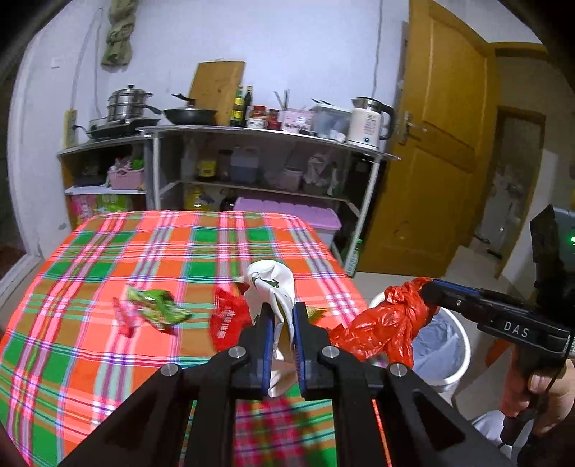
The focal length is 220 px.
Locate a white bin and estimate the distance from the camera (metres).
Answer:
(463, 341), 0.311 metres

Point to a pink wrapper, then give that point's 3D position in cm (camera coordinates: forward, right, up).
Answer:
(124,317), at (18.6, -17.6, -7.3)

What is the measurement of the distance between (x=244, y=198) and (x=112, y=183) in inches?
29.16

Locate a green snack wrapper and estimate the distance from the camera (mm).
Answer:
[157, 308], 202 mm

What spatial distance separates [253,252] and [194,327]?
19.3 cm

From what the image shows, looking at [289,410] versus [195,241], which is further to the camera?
[195,241]

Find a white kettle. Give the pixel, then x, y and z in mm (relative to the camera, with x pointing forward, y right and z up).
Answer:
(368, 121), at (770, 351, 546)

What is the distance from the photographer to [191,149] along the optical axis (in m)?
1.055

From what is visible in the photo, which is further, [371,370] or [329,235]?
[329,235]

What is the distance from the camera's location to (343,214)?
1354 millimetres

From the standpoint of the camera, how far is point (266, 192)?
1.291m

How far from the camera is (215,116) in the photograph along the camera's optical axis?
1025 mm

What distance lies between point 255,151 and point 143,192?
2.050 ft

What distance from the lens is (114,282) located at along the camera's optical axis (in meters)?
0.260

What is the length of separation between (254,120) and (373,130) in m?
0.598

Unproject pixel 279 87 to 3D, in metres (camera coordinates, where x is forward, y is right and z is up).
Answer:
(1.031, -0.031, 0.957)

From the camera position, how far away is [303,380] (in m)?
0.069

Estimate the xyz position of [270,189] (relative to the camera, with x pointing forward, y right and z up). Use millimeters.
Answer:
(1176, -78, 336)

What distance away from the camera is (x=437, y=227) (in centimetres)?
117.1

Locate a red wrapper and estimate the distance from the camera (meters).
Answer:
(228, 319), 0.251 meters

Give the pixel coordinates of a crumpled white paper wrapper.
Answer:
[270,287]

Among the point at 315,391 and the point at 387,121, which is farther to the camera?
the point at 387,121

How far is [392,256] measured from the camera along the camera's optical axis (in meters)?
1.264
